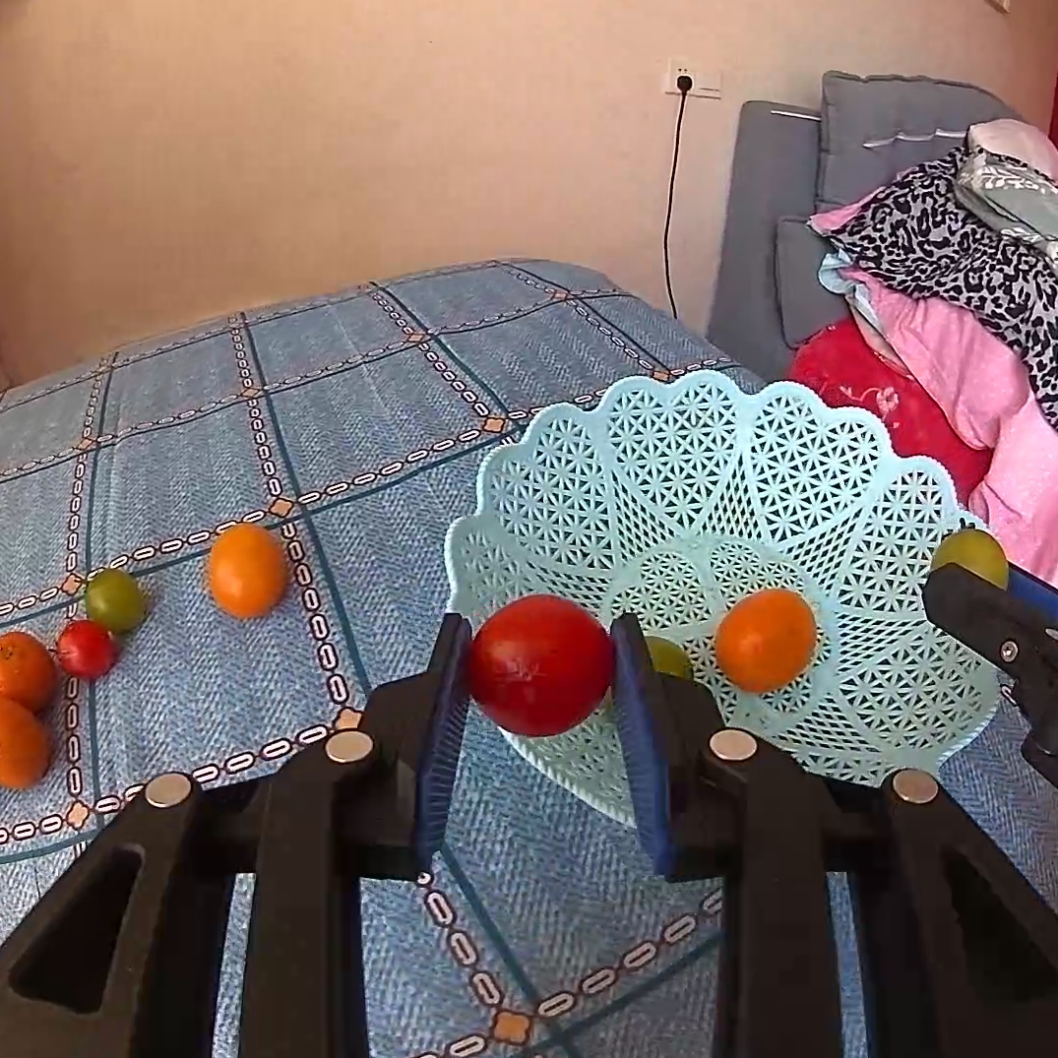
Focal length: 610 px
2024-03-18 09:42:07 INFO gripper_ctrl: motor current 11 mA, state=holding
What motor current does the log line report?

11 mA

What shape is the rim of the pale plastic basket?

The rim is scalloped, with rounded petal-like edges.

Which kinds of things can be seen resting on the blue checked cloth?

Small round fruits and a plastic basket

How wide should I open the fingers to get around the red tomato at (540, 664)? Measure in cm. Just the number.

2.8

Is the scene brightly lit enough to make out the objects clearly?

Yes, it is well lit

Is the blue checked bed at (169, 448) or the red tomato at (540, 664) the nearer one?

red tomato

